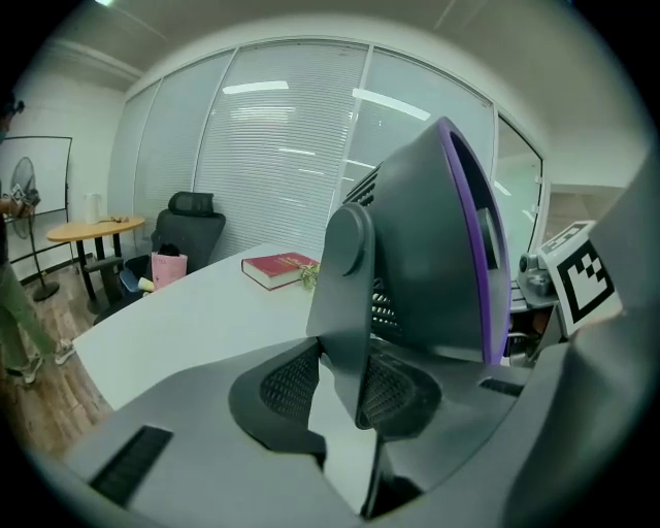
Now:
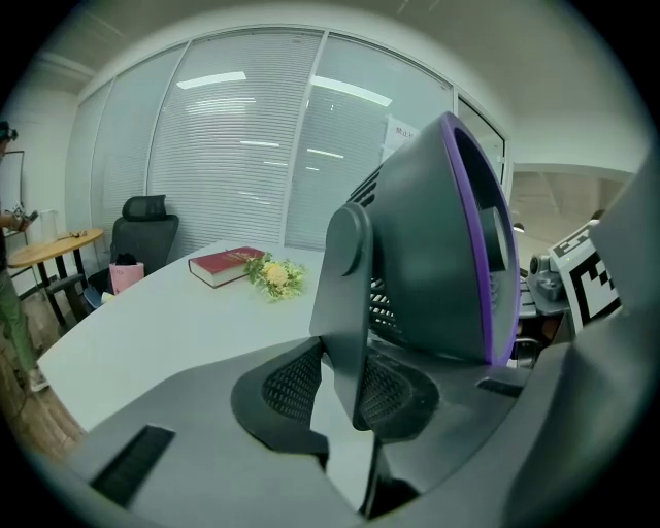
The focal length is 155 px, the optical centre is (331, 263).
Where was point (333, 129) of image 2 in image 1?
[379, 143]
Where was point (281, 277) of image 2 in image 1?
hidden
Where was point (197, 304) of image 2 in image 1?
[255, 305]
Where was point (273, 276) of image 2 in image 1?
hidden
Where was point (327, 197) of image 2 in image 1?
hidden
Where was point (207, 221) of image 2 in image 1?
[253, 223]
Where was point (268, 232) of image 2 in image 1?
[316, 240]
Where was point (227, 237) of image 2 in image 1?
[271, 241]
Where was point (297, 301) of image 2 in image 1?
hidden
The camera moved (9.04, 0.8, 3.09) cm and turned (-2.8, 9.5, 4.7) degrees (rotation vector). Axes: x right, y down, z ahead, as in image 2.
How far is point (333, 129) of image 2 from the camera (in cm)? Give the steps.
Match in image 1: (379, 143)
Lens distortion: too large to triangulate
Estimated depth: about 77.1 cm
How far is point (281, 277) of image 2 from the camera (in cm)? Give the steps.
Match in image 1: hidden, so can't triangulate
Estimated depth: about 44.2 cm
